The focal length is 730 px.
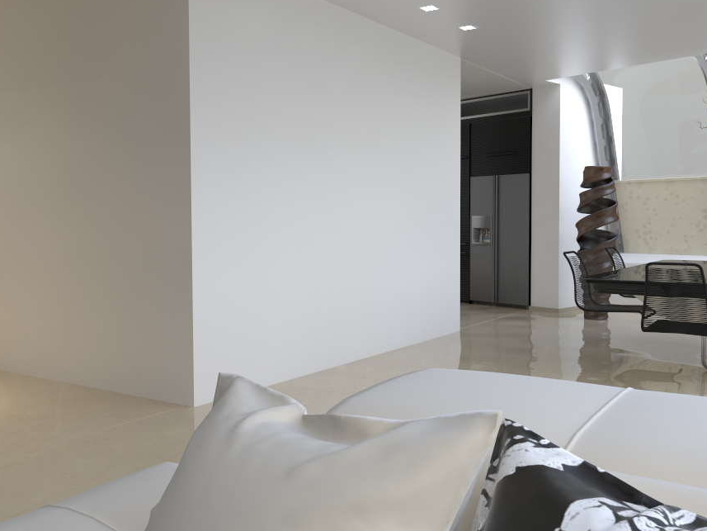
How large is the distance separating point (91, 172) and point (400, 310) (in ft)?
9.82

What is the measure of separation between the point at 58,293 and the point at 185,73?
1994 mm

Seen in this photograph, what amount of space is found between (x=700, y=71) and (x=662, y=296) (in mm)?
4823

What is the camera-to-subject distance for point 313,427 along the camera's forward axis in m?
1.03

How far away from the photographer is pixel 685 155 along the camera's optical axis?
360 inches

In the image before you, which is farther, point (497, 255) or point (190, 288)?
point (497, 255)

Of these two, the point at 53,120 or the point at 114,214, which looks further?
the point at 53,120

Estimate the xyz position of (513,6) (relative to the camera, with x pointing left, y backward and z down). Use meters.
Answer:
(-1.29, -5.82, -2.08)

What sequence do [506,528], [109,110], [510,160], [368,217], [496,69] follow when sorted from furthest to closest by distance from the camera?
[510,160] → [496,69] → [368,217] → [109,110] → [506,528]

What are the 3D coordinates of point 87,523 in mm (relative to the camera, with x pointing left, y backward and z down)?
(612, -1714, 595)

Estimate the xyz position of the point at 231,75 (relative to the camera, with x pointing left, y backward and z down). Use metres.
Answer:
(0.81, -4.88, -1.26)

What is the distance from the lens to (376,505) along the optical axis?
2.59 ft

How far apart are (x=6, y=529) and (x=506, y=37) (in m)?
6.23

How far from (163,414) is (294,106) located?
93.8 inches

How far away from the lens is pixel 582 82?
9306 mm

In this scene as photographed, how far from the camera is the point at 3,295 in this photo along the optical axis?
5.85 metres

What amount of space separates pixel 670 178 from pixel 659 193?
26 cm

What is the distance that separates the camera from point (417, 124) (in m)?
6.95

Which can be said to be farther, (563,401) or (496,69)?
(496,69)

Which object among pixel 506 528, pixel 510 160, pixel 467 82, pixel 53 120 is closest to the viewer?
pixel 506 528

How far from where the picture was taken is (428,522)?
0.79 m

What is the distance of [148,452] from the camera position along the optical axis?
3791 millimetres

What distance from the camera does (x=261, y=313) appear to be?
5.19m
